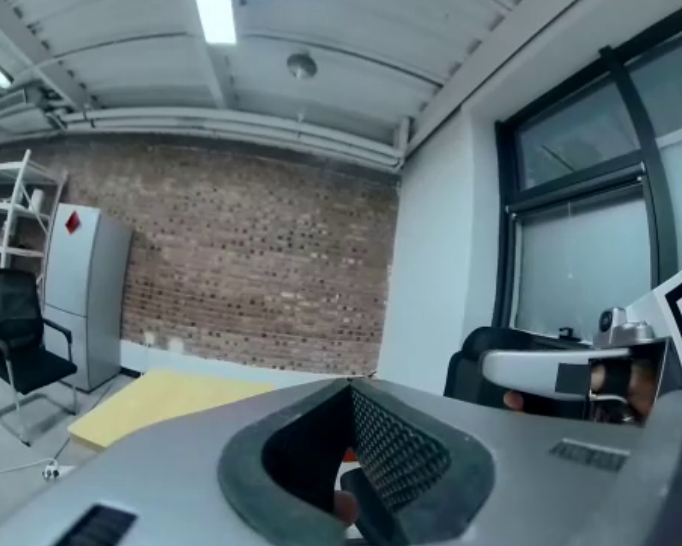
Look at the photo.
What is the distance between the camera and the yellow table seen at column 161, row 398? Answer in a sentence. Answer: The distance between the lens and the yellow table seen at column 161, row 398 is 2.1ft.
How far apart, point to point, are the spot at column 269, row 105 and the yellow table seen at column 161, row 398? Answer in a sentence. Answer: Taking depth into account, the spot at column 269, row 105 and the yellow table seen at column 161, row 398 are 7.9ft apart.
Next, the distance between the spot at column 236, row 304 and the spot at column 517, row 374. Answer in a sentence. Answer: As the crow flies, the spot at column 236, row 304 to the spot at column 517, row 374 is 7.1ft.
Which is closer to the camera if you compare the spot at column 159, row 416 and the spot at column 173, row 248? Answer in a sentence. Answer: Looking at the spot at column 159, row 416 and the spot at column 173, row 248, the camera sits closer to the spot at column 159, row 416.
